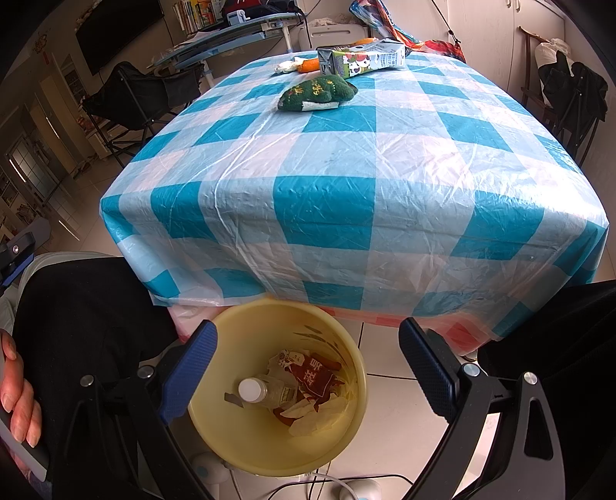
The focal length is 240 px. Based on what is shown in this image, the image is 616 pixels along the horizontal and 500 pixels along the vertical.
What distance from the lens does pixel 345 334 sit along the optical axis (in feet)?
0.795

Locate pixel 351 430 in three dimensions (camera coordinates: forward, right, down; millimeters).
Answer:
(187, 43, 173)

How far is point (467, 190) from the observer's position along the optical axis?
0.332 feet

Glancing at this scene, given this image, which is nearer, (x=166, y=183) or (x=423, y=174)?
(x=423, y=174)

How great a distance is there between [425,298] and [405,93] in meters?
0.207

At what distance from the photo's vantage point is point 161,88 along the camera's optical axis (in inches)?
27.14

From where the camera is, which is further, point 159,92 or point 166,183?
point 159,92

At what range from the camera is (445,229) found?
0.116 metres

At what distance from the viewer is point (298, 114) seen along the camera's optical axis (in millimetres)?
180

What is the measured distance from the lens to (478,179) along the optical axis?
0.335ft

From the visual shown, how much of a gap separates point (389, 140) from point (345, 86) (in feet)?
0.249

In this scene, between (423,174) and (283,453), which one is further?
(283,453)

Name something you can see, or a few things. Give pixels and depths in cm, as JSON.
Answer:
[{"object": "bench", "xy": [347, 162], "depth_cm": 12.5}, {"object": "bin", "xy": [352, 435], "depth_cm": 18.5}]

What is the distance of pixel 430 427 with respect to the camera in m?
0.342

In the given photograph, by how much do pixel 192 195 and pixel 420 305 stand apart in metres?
0.215

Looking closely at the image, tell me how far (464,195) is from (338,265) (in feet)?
0.327

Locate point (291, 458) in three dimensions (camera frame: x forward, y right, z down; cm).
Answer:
(21.3, -2.1, 24.7)

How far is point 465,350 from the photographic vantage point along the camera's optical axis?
0.268 metres
